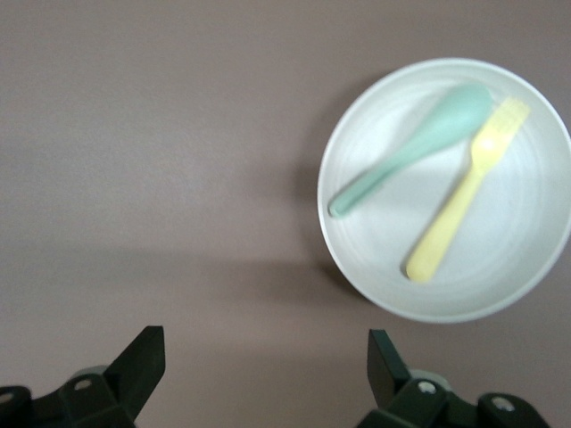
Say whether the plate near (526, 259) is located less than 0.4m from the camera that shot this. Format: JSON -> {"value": true}
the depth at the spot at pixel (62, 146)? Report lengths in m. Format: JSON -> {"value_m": 0.277}
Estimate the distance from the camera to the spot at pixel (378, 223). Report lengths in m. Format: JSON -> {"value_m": 0.288}
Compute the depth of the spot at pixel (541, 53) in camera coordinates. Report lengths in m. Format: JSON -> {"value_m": 0.279}
